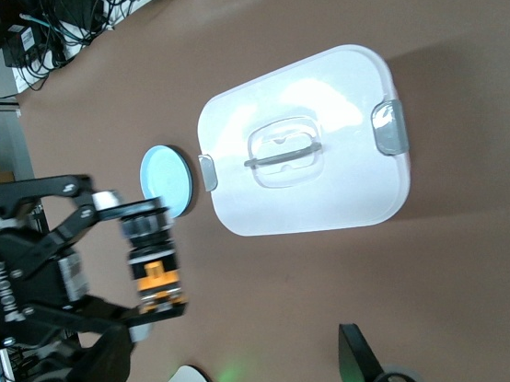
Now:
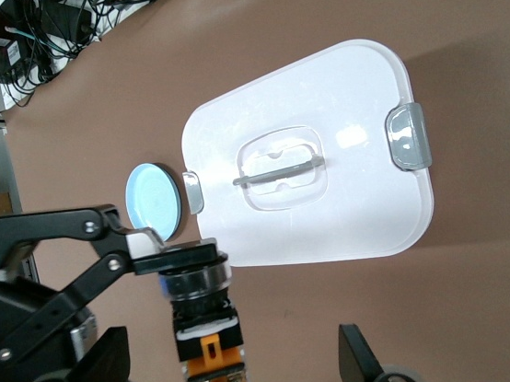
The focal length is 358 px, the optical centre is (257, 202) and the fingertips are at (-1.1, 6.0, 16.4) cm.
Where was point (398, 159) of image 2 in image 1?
[381, 146]
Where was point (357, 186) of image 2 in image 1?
[348, 167]
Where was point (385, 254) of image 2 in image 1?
[369, 224]
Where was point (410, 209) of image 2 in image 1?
[390, 186]
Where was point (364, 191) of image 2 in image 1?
[353, 172]
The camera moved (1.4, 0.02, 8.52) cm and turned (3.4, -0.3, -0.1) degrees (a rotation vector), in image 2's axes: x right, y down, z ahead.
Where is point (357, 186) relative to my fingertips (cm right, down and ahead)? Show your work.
Match in image 1: (348, 167)
Lens distortion: small
With the camera's turn undone = (348, 167) rotated by (-3.4, 0.3, 0.1) degrees = (350, 188)
Parallax in x = 350 - 357 = -7 px, too small to triangulate
Depth ≈ 39.2 cm
Right of the camera ≈ 11.1 cm
Down from the camera ≈ -1.7 cm
From the fingertips = (right, down, depth) - fingertips = (11.1, -1.7, 39.2) - (-1.1, 6.0, 16.4) = (12.2, -7.7, 22.8) cm
Would the fingertips close on that exact spot? no
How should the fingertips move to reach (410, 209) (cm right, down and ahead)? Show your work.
Match in image 1: (390, 186)
Lens distortion: small
With the camera's turn undone = (390, 186) rotated by (-3.4, 0.3, 0.1) degrees = (392, 207)
Parallax in x = 392 - 410 = -18 px
Pixels from centre = 392 - 257 = 135 px
Depth = (focal length · move right - pixels from centre · move ahead) / parallax = (358 · 1.4 - 135 · 8.52) / (-18) = (501.2 - 1150.2) / (-18) = -649 / (-18) = 36.1 cm
Right of the camera = (x - centre x) · depth / focal length = (410 - 257) · 36.1 / 358 = 15.4 cm
Down from the camera = (y - centre y) · depth / focal length = (209 - 202) · 36.1 / 358 = 0.7 cm
From the fingertips = (right, down, depth) - fingertips = (15.4, 0.7, 36.1) - (-1.1, 6.0, 16.4) = (16.5, -5.3, 19.7) cm
Would the fingertips close on that exact spot? no
